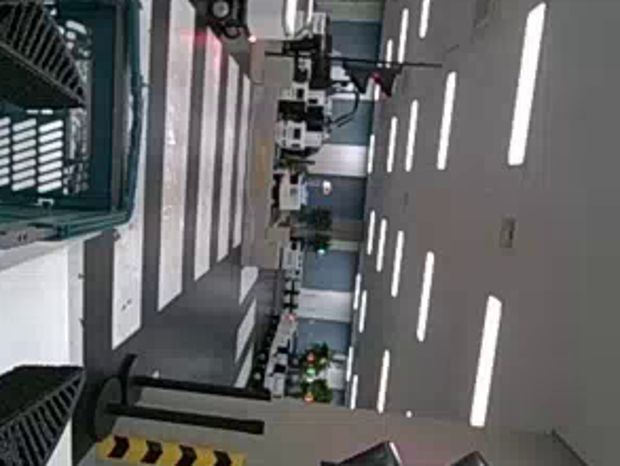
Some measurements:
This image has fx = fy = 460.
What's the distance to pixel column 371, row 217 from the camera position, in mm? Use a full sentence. In this image, the depth of pixel column 371, row 217 is roughly 12782 mm.
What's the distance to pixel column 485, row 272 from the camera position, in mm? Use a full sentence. In this image, the depth of pixel column 485, row 272 is roughly 4527 mm.
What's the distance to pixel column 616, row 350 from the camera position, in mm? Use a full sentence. In this image, the depth of pixel column 616, row 350 is roughly 2611 mm.
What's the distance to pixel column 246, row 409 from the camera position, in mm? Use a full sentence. In this image, the depth of pixel column 246, row 409 is roughly 2955 mm.
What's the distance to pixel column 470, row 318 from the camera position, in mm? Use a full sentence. In this image, the depth of pixel column 470, row 318 is roughly 4776 mm.
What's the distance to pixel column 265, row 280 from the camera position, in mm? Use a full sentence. In this image, the depth of pixel column 265, row 280 is roughly 10256 mm.
